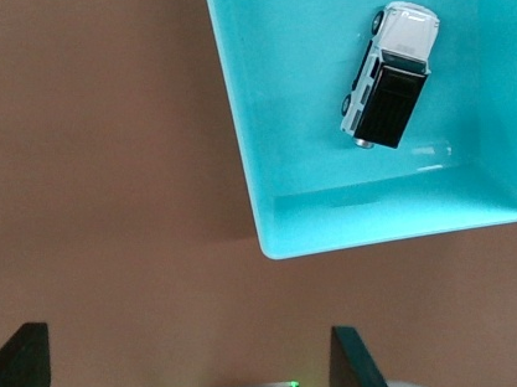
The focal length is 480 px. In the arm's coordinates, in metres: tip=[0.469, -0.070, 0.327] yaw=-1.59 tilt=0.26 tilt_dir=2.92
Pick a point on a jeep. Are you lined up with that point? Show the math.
Jeep: at (391, 76)
Going straight down, the gripper lands at: (229, 99)
Offset right in the image ≈ 0.140 m
Offset up in the image ≈ 0.033 m
Image right, in the arm's axes = (cos(yaw), sin(yaw)) = (cos(-1.59), sin(-1.59)) = (-0.019, -1.000)
Image up, in the arm's axes = (-sin(yaw), cos(yaw)) = (1.000, -0.019)
Move = offset right · image right + offset up · image up = 0.140 · (-0.019, -1.000) + 0.033 · (1.000, -0.019) = (0.030, -0.141) m
Goal = tip + move = (0.469, -0.070) + (0.030, -0.141) = (0.499, -0.211) m
Distance to move = √(0.030² + (-0.141)²) = 0.144 m
Lined up (within 0.02 m)? 0.144 ≥ 0.02, so no
